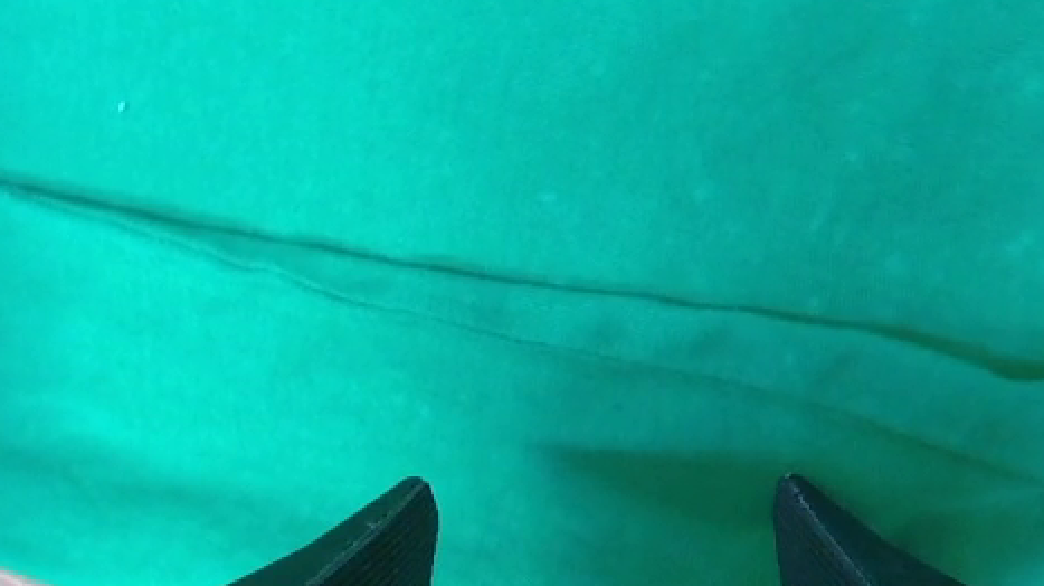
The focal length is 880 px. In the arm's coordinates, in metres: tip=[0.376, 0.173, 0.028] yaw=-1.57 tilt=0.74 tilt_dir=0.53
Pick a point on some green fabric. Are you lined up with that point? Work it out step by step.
Green fabric: pixel (598, 186)
Spot straight below the gripper: (633, 473)
Offset right in the image: about -0.005 m
Offset up in the image: about 0.051 m
Image right, in the arm's axes = (cos(yaw), sin(yaw)) = (cos(-1.57), sin(-1.57)) = (0.001, -1.000)
Image up, in the arm's axes = (-sin(yaw), cos(yaw)) = (1.000, 0.001)
Move = offset right * image right + offset up * image up = -0.005 * (0.001, -1.000) + 0.051 * (1.000, 0.001) = (0.051, 0.005) m
Goal = tip + move = (0.376, 0.173) + (0.051, 0.005) = (0.427, 0.178) m
Length of the move = sqrt(0.051^2 + 0.005^2) = 0.051 m
Lined up (within 0.02 m)? 0.051 >= 0.02, so no
